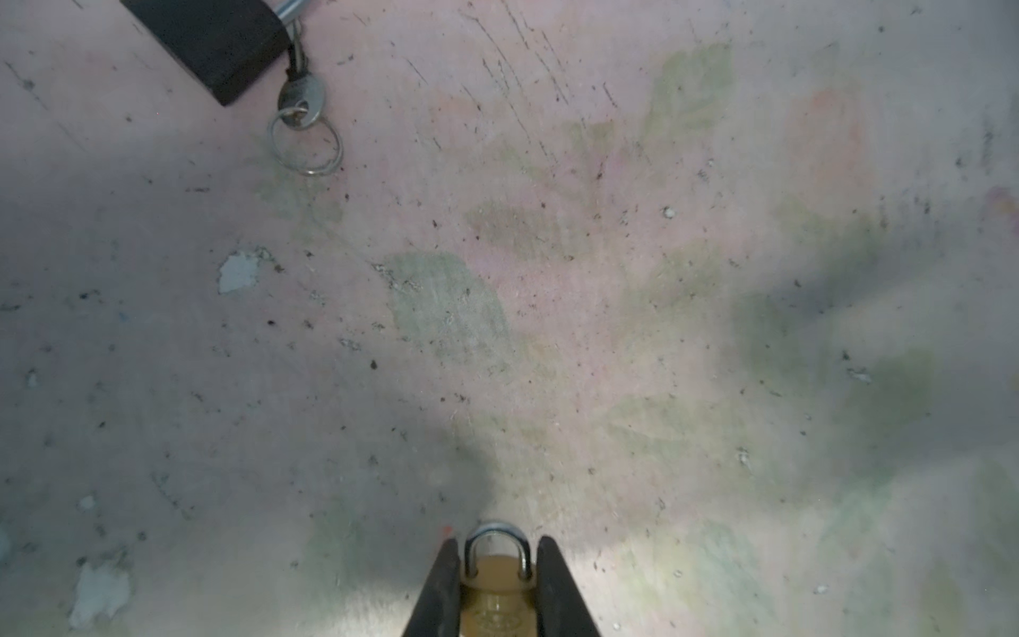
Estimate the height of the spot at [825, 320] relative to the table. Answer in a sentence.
Measured up from the table, the spot at [825, 320] is at 0 millimeters.
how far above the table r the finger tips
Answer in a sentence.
The fingertips are 25 millimeters off the table.
